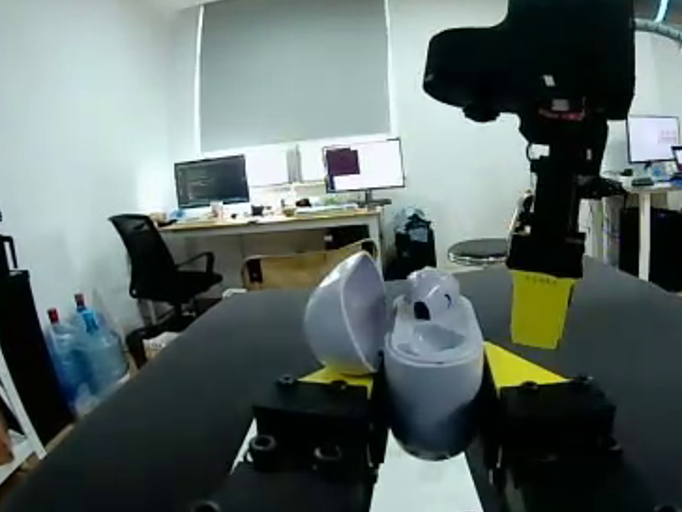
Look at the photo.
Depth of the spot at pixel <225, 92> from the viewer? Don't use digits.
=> Nine feet.
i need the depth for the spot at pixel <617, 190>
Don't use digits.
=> Six feet.
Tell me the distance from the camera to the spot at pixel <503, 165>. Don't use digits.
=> Nine feet.
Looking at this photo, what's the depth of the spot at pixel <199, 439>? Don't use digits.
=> One foot.
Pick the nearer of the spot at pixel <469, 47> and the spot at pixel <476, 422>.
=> The spot at pixel <476, 422>.
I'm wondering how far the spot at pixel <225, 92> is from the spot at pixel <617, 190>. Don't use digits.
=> Nine feet.
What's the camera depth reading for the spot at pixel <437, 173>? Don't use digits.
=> Nine feet.
